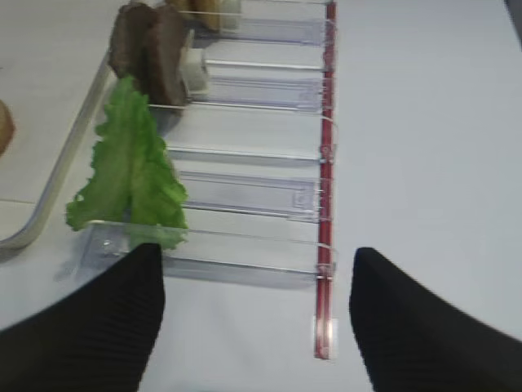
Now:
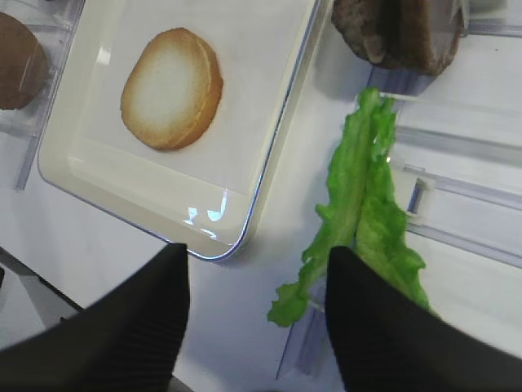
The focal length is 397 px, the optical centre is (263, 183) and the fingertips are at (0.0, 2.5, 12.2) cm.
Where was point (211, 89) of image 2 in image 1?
[3, 127]
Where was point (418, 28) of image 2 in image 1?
[156, 67]
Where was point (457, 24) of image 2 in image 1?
[182, 90]
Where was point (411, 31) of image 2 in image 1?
[153, 68]
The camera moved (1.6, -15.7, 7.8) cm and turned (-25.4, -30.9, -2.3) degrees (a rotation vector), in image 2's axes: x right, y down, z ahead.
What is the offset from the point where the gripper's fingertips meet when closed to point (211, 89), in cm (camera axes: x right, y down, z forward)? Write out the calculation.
Match in image 1: (3, 127)
Lens distortion: small
With the camera's turn undone = (3, 127) rotated by (25.4, 30.9, 2.3) degrees = (236, -59)
Parallax in y = -59 - 89 = -148 px
Pixels from centre = -59 - 183 = -242 px
Depth = (focal length * move down - pixels from centre * move ahead) / parallax = (397 * (-15.7) - (-242) * 7.8) / (-148) = (-6232.9 - (-1887.6)) / (-148) = -4345.3 / (-148) = 29.4 cm
Right of the camera = (x - centre x) * depth / focal length = (211 - 263) * 29.4 / 397 = -3.9 cm
Down from the camera = (y - centre y) * depth / focal length = (89 - 183) * 29.4 / 397 = -7.0 cm
From the fingertips = (right, down, depth) - fingertips = (-3.9, -7.0, 29.4) - (0.0, 2.5, 12.2) = (-3.9, -9.5, 17.2) cm
Would closing now pinch that exact spot? no
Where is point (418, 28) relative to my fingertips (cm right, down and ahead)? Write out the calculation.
Match in image 1: (156, 67)
Lens distortion: small
With the camera's turn undone = (156, 67) rotated by (25.4, 30.9, 2.3) degrees = (391, -177)
Parallax in y = -177 - 28 = -205 px
Pixels from centre = -177 - 183 = -360 px
Depth = (focal length * move down - pixels from centre * move ahead) / parallax = (397 * (-15.7) - (-360) * 7.8) / (-205) = (-6232.9 - (-2808)) / (-205) = -3424.9 / (-205) = 16.7 cm
Right of the camera: about 6.4 cm
Down from the camera: about -6.4 cm
From the fingertips = (right, down, depth) - fingertips = (6.4, -6.4, 16.7) - (0.0, 2.5, 12.2) = (6.4, -8.9, 4.5) cm
Would closing now pinch that exact spot? no
